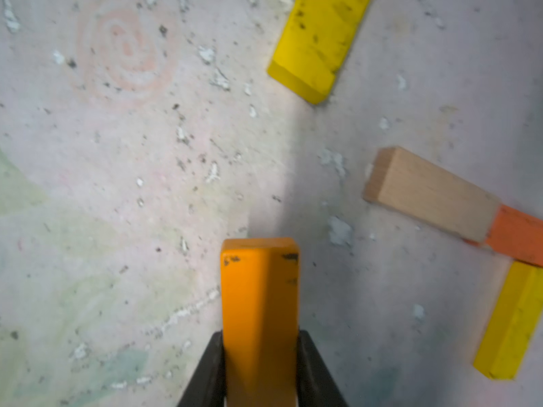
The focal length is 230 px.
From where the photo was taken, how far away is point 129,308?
0.109 meters

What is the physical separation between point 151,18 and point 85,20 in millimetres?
25

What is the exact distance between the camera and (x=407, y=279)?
16.2cm

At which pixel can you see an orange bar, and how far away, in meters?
(259,289), 0.077 meters

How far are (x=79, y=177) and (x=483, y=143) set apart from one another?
0.237 metres

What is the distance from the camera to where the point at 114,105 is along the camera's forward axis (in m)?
0.095

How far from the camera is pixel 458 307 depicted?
18.3 cm

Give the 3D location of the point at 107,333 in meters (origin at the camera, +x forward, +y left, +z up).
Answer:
(0.107, 0.083, -0.061)

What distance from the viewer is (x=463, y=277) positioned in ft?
0.585

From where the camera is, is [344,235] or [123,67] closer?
[123,67]

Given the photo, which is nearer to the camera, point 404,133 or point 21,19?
point 21,19

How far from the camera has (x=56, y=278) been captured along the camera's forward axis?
9.7 centimetres

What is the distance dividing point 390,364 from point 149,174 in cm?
19.9

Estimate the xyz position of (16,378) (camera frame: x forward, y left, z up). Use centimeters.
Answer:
(9.7, 12.2, -7.7)

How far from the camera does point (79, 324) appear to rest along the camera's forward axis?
0.102m

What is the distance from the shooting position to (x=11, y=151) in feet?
0.282

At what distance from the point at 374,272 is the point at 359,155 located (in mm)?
71

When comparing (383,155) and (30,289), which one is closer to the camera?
(30,289)
